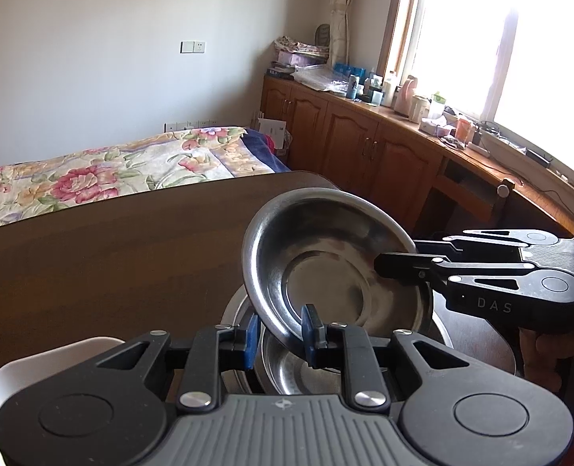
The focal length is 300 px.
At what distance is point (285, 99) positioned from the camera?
195.6 cm

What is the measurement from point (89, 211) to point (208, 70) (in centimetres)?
189.7

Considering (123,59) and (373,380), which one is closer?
(373,380)

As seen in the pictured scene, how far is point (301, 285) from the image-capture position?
0.197 m

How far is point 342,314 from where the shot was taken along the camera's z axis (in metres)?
0.196

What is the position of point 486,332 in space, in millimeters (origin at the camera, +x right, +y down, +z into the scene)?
(251, 121, 297)

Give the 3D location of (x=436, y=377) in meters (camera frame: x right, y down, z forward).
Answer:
(0.039, 0.037, 0.063)

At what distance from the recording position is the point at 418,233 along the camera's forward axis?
4.564 ft

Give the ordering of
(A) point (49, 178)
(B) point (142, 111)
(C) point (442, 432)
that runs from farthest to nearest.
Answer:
1. (B) point (142, 111)
2. (A) point (49, 178)
3. (C) point (442, 432)

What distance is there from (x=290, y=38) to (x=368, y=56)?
677 millimetres

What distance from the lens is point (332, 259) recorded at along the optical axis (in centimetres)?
21.3

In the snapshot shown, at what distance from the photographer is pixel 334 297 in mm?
201

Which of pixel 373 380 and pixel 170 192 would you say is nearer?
pixel 373 380

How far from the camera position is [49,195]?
789mm

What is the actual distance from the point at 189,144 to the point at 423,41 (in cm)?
159.1

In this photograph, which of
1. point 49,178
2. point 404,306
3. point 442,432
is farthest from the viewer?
point 49,178

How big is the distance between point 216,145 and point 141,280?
1102 mm

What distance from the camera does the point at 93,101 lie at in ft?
4.953

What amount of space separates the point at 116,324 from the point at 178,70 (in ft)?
6.596

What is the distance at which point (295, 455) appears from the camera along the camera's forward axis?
1.70 inches

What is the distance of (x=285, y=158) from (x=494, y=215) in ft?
5.406

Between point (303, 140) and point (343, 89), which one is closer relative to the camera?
point (343, 89)

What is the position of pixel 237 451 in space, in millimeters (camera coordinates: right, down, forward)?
(-9, 40, 44)
